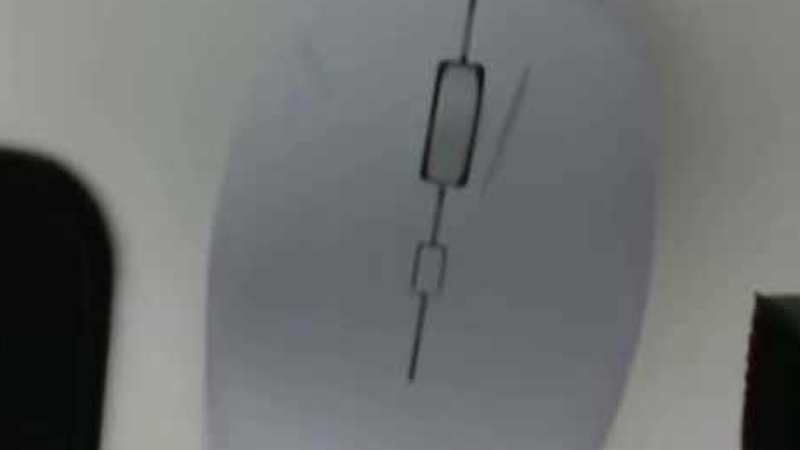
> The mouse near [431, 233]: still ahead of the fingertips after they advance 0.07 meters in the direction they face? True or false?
false
